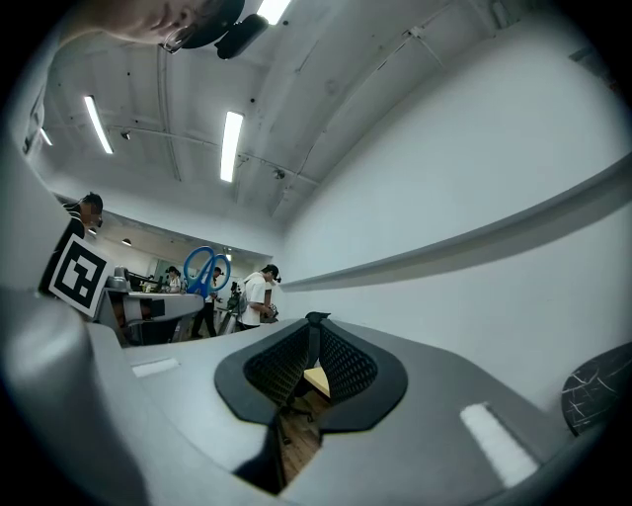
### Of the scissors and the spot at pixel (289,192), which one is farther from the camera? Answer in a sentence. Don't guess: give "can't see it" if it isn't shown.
Between the scissors and the spot at pixel (289,192), the one that lies farther from the camera is the spot at pixel (289,192).

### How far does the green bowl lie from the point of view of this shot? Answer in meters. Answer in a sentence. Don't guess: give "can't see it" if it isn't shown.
can't see it

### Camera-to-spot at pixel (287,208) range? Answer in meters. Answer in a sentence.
By my estimate, the spot at pixel (287,208) is 3.08 m from the camera.

